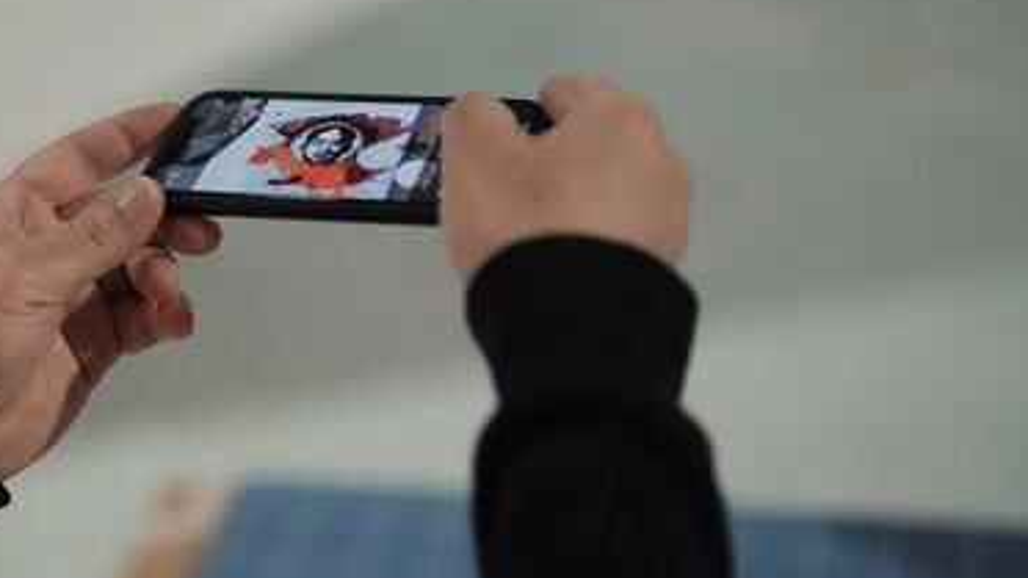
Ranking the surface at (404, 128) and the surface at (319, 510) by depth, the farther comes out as the surface at (319, 510).
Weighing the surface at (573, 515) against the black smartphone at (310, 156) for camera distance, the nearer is the surface at (573, 515).
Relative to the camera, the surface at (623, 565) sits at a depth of 77.5cm.
